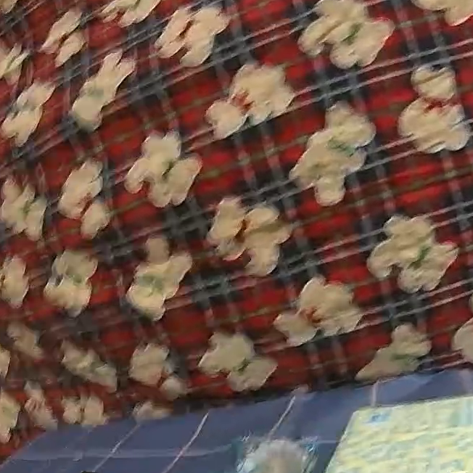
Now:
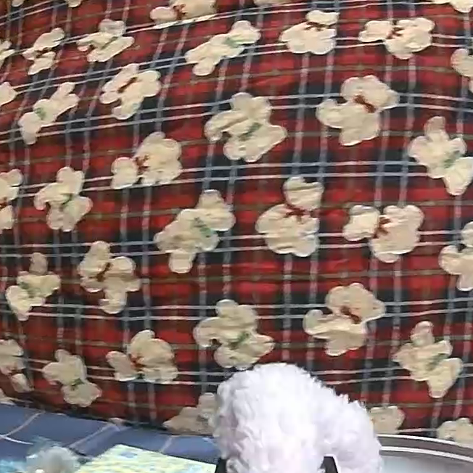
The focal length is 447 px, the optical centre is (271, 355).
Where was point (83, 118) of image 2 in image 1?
[150, 79]
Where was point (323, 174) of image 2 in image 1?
[446, 59]
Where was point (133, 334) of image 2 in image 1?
[300, 288]
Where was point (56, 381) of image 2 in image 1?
[218, 371]
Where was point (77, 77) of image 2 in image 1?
[120, 44]
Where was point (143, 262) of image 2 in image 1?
[286, 206]
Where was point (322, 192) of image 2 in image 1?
[453, 77]
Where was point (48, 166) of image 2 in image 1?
[126, 144]
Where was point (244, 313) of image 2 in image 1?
[418, 226]
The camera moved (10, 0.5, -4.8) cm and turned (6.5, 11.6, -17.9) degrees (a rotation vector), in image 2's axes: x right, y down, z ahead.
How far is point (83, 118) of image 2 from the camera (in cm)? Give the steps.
Match in image 1: (150, 79)
Lens distortion: too large to triangulate
Estimated depth ≈ 40.7 cm
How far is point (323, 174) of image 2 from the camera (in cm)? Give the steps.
Match in image 1: (446, 59)
Lens distortion: too large to triangulate
Estimated depth ≈ 40.2 cm
